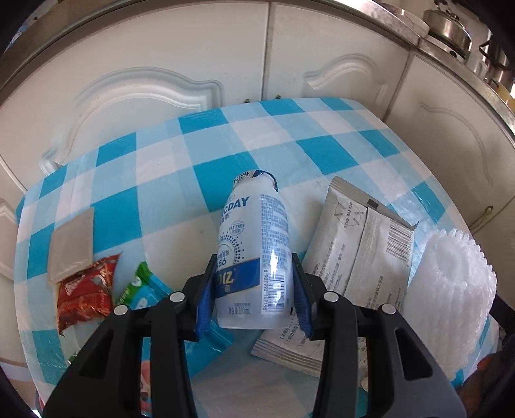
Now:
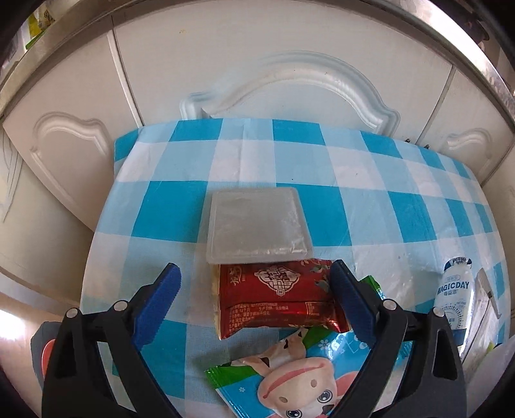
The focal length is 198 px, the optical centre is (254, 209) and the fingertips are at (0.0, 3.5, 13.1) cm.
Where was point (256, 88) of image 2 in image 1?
[78, 129]
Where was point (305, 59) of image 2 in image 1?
[103, 84]
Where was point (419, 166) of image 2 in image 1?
[256, 121]
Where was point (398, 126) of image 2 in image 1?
[226, 92]
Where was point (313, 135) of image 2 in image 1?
[128, 146]
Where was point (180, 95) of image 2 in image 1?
[36, 158]
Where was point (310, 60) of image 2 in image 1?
[107, 82]
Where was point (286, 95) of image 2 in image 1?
[101, 122]
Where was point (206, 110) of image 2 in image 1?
[57, 161]
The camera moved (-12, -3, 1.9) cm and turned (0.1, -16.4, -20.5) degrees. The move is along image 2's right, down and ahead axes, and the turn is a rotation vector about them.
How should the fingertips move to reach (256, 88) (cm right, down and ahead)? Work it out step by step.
Match in image 1: (78, 129)
Lens distortion: too large to triangulate
Depth by eye ~ 18.5 cm
Right of the camera ~ 0.2 cm
Down from the camera ~ -13.1 cm
From the fingertips = (right, down, depth) - fingertips = (0.2, -13.1, 18.5) - (0.0, 3.5, 13.1) = (0.2, -16.6, 5.4) cm
Would closing now pinch that exact spot? no
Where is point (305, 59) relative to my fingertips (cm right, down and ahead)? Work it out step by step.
Match in image 1: (103, 84)
Lens distortion: too large to triangulate
Depth by eye ~ 15.2 cm
Right of the camera ~ 5.2 cm
Down from the camera ~ -15.3 cm
From the fingertips = (right, down, depth) - fingertips = (5.2, -15.3, 15.2) - (0.0, 3.5, 13.1) = (5.2, -18.8, 2.1) cm
Would closing now pinch that exact spot? no
